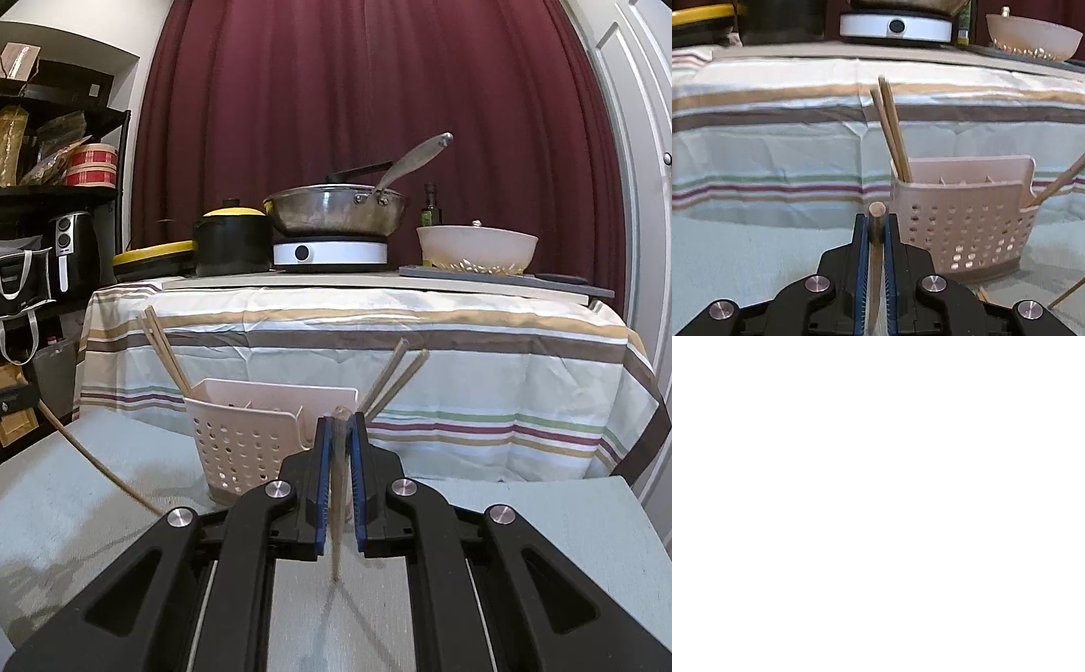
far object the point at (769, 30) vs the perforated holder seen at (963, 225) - The point at (769, 30)
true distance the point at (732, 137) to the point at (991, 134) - 17.8 inches
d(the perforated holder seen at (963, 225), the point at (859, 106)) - 10.1 inches
